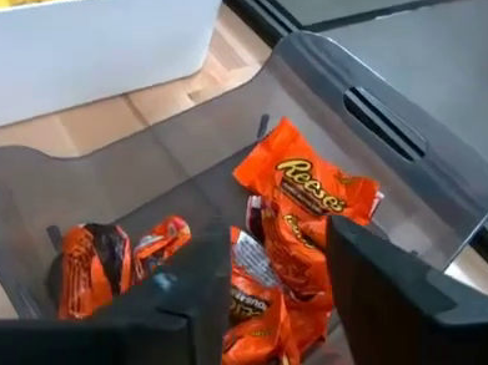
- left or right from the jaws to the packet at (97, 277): Left
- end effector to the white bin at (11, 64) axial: 12.6 centimetres
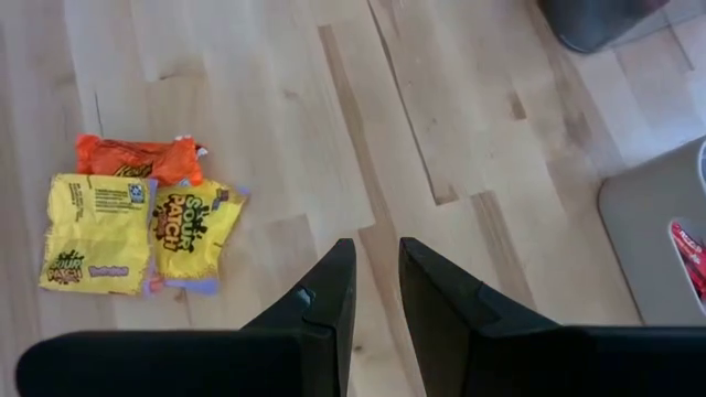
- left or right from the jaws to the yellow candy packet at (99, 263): Left
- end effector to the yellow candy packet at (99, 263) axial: 9.5 centimetres
